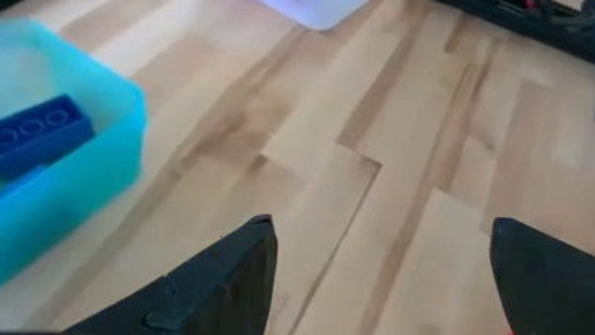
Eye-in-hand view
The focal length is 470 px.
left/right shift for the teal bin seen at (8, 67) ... left by 0.242 meters
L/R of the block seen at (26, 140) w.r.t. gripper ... left
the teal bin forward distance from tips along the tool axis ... 0.225 meters
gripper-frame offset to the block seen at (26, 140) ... left by 0.217 meters, then down by 0.040 meters, then forward by 0.193 meters
